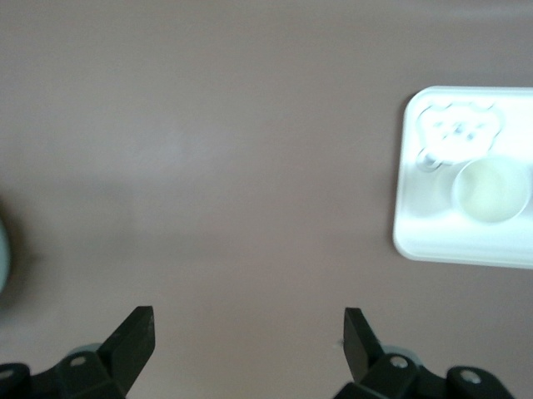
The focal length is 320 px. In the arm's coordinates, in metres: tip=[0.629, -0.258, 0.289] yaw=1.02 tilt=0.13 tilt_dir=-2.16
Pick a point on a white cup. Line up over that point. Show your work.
White cup: pixel (491, 189)
Going straight down, the gripper lands at: (289, 229)
Error right in the image ~ 0.264 m
Error up in the image ~ 0.053 m
Image right, in the arm's axes = (cos(yaw), sin(yaw)) = (cos(1.02), sin(1.02)) = (0.523, 0.852)
Image up, in the arm's axes = (-sin(yaw), cos(yaw)) = (-0.852, 0.523)
Move = error right * image right + error up * image up = 0.264 * (0.523, 0.852) + 0.053 * (-0.852, 0.523) = (0.093, 0.253) m
New position = tip + move = (0.629, -0.258) + (0.093, 0.253) = (0.722, -0.005) m
Length of the move = sqrt(0.093**2 + 0.253**2) = 0.270 m
Lined up already (within 0.02 m)? 0.270 >= 0.02, so no
